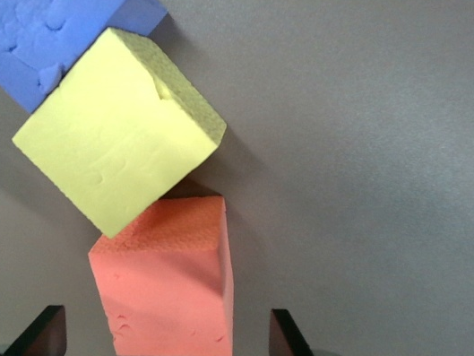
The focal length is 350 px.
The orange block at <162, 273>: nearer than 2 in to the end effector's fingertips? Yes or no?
yes
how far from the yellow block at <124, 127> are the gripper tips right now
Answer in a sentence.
Measured from the fingertips, the yellow block at <124, 127> is 95 mm away.
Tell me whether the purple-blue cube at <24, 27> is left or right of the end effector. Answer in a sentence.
The purple-blue cube at <24, 27> is positioned to the gripper's left.
